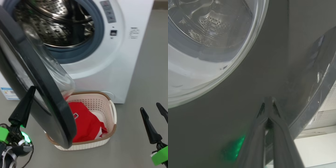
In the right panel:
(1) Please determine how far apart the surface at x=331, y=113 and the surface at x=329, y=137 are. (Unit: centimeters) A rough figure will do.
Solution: About 53 cm
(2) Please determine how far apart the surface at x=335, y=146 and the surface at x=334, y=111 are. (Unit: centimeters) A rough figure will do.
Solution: About 70 cm
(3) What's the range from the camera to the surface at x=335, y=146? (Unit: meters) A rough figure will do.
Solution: About 2.05 m
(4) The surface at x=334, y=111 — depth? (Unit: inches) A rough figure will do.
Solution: About 83 in
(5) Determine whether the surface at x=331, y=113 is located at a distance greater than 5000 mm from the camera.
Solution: No
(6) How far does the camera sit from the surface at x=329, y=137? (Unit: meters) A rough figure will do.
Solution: About 2.20 m
